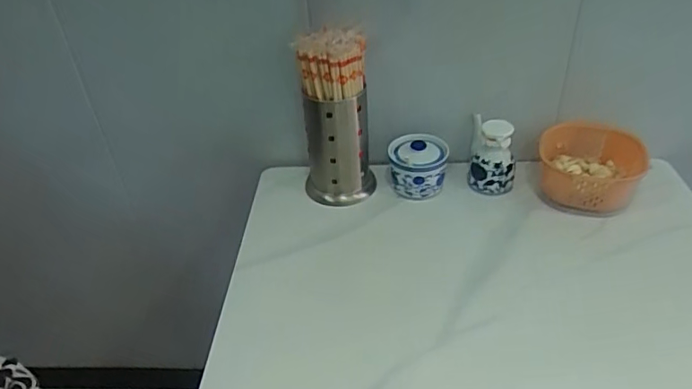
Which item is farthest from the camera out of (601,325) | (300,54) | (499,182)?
(499,182)

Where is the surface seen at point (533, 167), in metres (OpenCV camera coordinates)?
(0.329, -0.048, 0.921)

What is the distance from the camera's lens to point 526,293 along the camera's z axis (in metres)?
0.672

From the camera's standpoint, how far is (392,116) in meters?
1.194

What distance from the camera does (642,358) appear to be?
1.976 feet

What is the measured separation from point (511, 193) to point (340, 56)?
36.2 centimetres

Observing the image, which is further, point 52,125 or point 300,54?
point 52,125

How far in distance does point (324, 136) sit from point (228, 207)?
287 millimetres

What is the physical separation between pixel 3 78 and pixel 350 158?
67.0 centimetres

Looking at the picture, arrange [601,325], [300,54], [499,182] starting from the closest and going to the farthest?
[601,325], [300,54], [499,182]

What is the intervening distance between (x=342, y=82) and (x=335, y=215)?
0.224 meters

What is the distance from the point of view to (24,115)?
98.6 cm

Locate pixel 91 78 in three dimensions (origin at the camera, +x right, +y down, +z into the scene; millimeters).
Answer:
(-454, -207, 937)

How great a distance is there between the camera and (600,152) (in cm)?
88.3

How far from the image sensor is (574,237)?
2.516 feet

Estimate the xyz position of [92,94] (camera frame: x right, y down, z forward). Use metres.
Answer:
(-0.454, -0.179, 0.941)

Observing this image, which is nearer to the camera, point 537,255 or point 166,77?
point 537,255

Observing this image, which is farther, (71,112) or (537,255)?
(71,112)

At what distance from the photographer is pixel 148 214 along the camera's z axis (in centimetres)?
103.1

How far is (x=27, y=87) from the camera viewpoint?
0.955 metres

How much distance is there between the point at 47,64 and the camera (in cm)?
91.4

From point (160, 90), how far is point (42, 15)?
0.214 metres

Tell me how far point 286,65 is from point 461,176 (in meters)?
0.345
